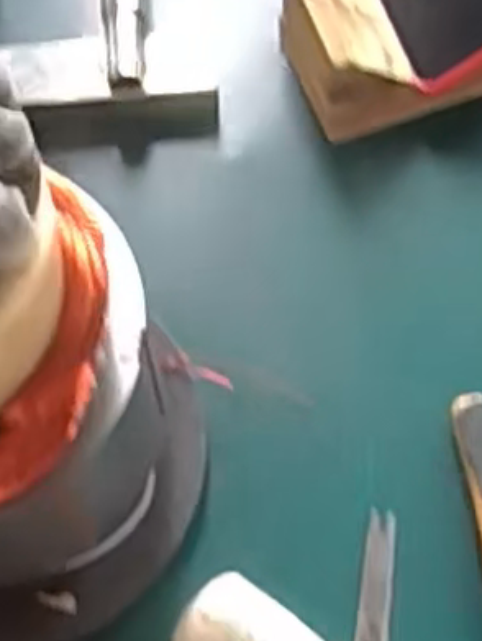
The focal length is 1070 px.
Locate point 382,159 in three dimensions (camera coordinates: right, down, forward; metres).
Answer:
(0.079, -0.090, 0.605)

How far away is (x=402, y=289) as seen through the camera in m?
0.57

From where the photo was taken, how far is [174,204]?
598mm

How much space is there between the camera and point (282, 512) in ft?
1.69

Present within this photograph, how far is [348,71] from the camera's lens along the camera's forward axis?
0.56m

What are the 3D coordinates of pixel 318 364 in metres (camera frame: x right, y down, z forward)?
(0.039, 0.022, 0.547)

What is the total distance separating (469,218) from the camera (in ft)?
1.94

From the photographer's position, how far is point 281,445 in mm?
528

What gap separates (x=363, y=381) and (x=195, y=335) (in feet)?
0.29

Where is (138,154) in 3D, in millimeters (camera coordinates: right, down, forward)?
(-58, -94, 604)

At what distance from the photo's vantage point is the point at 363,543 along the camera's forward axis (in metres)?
0.51

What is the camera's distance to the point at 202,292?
567mm

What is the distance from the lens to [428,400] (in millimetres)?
536
